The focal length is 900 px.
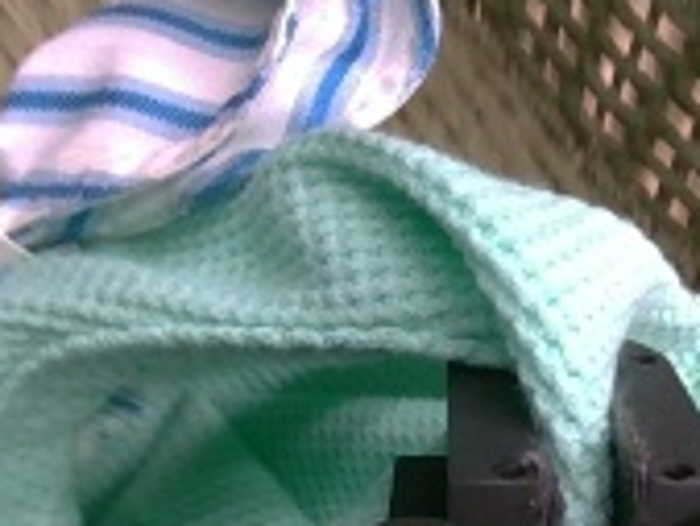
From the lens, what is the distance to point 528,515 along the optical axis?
7.5 cm

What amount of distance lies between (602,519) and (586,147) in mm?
146

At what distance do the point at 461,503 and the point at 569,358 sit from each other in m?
0.020

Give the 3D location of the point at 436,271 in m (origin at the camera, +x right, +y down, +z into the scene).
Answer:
(0.010, 0.001, 0.099)

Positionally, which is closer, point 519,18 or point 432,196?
point 432,196

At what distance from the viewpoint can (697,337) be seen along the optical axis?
119mm

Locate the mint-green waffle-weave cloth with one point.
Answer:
(217, 478)

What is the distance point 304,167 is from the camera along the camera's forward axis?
0.348 ft

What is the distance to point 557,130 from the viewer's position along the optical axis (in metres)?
0.218

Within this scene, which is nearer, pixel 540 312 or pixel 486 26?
pixel 540 312

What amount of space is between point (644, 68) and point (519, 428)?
12.5 centimetres

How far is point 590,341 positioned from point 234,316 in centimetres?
4.1

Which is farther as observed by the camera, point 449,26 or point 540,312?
point 449,26

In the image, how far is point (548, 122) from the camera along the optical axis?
0.720 feet

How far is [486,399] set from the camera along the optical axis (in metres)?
0.091

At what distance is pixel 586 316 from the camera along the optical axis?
0.305ft

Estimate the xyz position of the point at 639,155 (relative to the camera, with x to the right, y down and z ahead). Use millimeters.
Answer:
(66, -24, 200)

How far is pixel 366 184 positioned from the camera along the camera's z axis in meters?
0.103
